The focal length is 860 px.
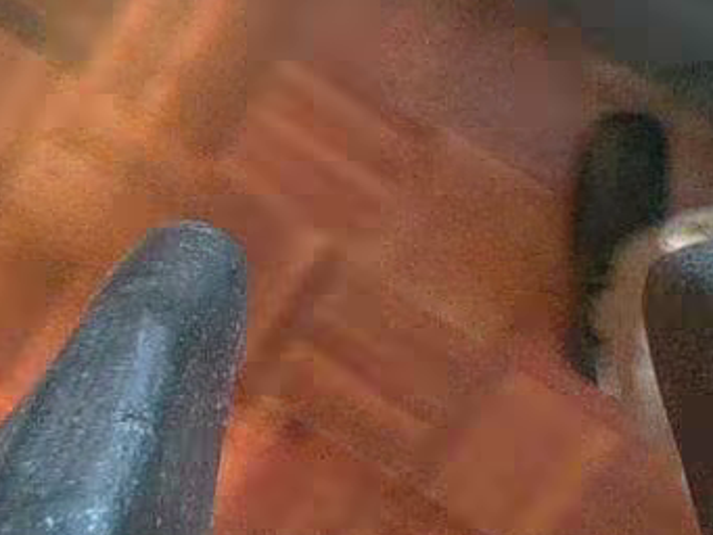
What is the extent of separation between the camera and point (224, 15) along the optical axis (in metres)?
0.64

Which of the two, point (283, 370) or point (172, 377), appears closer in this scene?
point (172, 377)

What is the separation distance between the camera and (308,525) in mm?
725

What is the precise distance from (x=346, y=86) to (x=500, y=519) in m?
0.38

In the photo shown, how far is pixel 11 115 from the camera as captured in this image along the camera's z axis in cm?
66.8

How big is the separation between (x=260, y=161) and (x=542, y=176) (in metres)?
0.22

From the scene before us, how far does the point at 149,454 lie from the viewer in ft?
0.20

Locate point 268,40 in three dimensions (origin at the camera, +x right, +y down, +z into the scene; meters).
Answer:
(-0.067, -0.174, 0.637)

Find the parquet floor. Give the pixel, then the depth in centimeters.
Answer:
(26, 40), 65.7 centimeters

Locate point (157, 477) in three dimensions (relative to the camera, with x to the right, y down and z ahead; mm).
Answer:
(-15, 15, 63)

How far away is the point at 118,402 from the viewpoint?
2.52 inches

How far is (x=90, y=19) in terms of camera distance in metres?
0.65

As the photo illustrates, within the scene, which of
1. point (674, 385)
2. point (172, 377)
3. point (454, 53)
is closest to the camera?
point (172, 377)

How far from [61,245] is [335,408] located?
0.846 ft

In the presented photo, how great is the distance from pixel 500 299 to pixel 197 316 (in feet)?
1.97

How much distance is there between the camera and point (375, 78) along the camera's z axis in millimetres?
635

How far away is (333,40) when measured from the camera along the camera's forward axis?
632 millimetres
